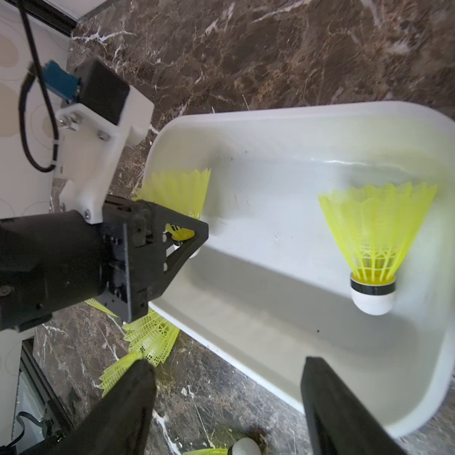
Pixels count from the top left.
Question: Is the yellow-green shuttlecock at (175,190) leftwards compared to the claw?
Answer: yes

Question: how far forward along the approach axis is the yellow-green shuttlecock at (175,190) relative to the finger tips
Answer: Still 147 mm.

